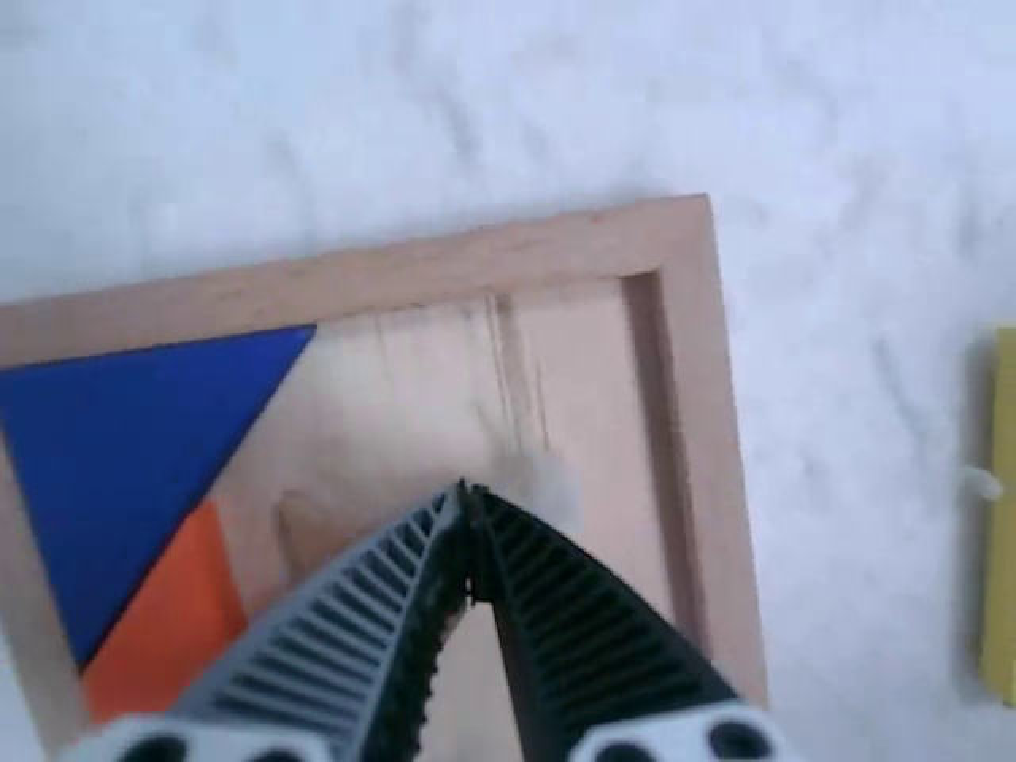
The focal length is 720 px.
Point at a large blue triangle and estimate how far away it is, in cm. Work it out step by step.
Pixel: (121, 440)
Endpoints: (13, 368), (200, 499)
Span in pixels = sqrt((200 - 13)^2 + (499 - 368)^2) = 228 px
Physical span ≈ 3.3 cm
Depth = focal length * physical span / span in pixels = 720 * 3.3 / 228 = 10.4 cm
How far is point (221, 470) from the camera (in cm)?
11.5
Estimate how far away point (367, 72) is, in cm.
10.8
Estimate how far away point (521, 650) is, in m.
0.092
